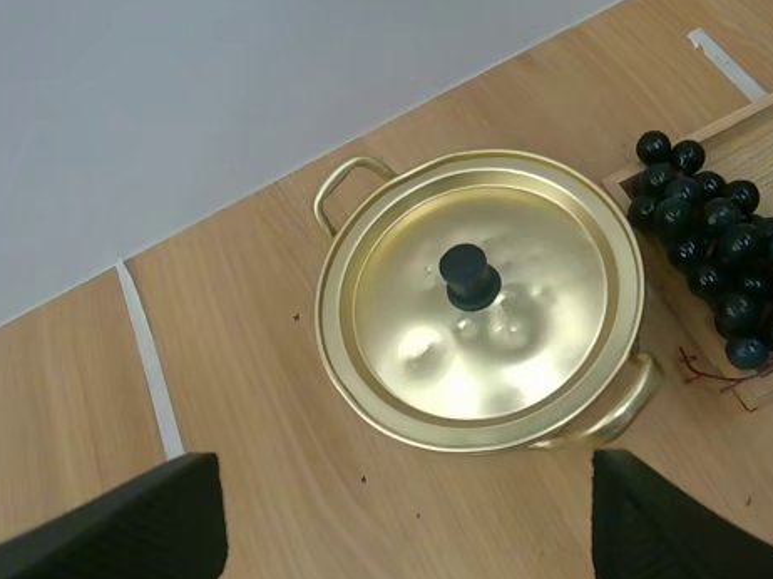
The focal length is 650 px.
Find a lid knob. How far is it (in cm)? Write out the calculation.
Pixel: (472, 280)
Edge pixels: (460, 244), (481, 309)
Span in the image = √((481 − 460)² + (309 − 244)²) = 68 px
True span ≈ 3.4 cm
Depth = focal length × true span ÷ span in the image = 650 × 3.4 ÷ 68 = 32.5 cm
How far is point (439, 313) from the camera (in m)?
0.329
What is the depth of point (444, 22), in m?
0.441
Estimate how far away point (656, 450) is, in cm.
35.4
